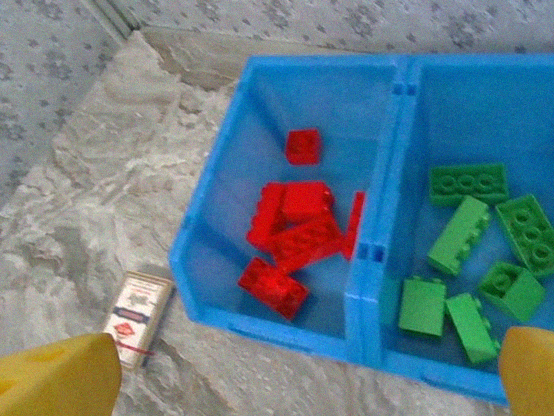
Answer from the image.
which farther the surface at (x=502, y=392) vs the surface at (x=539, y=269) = the surface at (x=539, y=269)
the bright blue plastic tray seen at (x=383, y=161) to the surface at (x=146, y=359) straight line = 11.7 in
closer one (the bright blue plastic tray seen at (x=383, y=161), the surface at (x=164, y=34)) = the bright blue plastic tray seen at (x=383, y=161)
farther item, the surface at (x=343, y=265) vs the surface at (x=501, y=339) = the surface at (x=343, y=265)
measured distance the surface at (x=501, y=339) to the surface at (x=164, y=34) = 23.9 in
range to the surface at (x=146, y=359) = 16.9 in
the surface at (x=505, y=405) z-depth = 11.2 in
